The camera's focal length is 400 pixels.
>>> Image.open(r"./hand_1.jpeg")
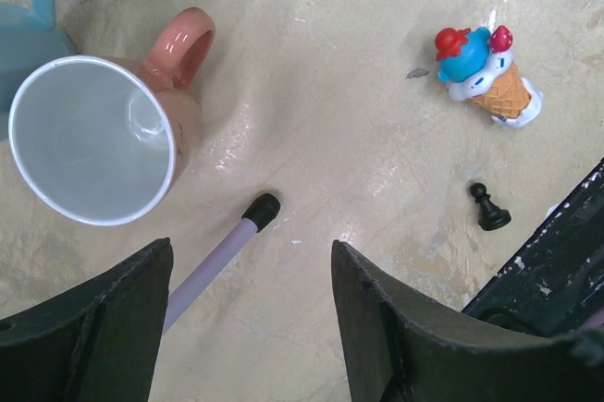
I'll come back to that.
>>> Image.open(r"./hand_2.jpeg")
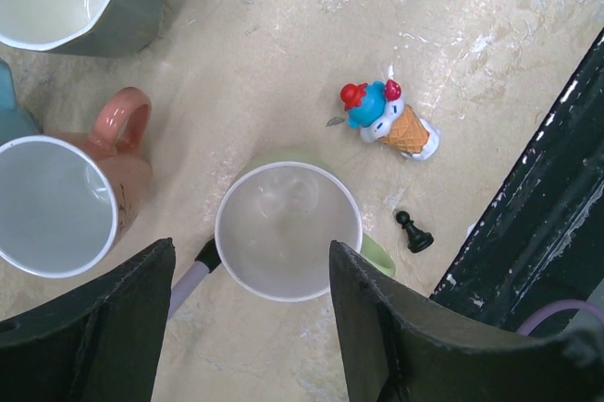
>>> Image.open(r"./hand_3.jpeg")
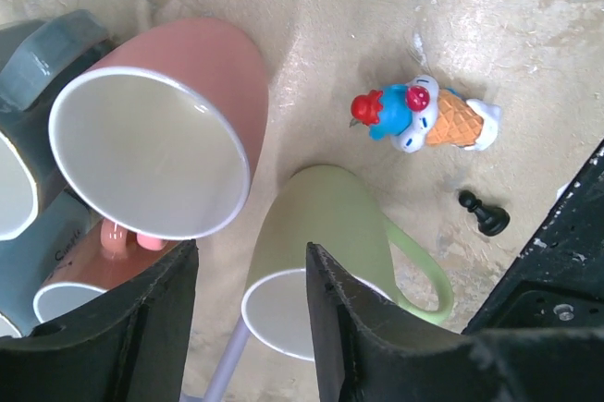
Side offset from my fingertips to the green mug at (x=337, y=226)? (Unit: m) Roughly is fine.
Right: 0.04 metres
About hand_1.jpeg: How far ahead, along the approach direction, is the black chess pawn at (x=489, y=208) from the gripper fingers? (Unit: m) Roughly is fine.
About 0.09 metres
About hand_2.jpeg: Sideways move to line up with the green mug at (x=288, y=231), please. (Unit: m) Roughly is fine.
Right: 0.02 metres
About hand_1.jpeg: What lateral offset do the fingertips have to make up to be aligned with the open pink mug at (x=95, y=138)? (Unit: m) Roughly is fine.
Left: 0.10 metres
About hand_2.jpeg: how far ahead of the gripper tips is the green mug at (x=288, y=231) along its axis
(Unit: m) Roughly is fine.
About 0.10 metres
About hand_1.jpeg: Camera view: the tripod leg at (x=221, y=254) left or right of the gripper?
Left
